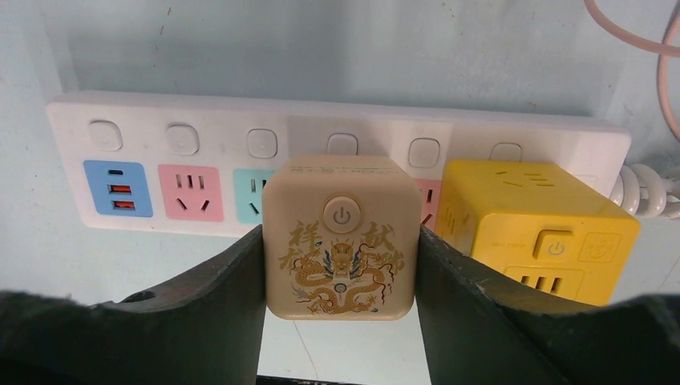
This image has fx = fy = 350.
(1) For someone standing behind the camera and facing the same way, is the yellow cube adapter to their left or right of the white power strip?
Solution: right
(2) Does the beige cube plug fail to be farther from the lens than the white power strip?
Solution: yes
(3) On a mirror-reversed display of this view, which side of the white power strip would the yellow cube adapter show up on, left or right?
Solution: left
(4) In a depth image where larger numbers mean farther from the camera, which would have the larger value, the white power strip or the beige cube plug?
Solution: the white power strip
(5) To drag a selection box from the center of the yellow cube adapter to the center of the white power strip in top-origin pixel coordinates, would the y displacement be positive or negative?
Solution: negative
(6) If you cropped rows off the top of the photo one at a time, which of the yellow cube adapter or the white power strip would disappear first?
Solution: the white power strip
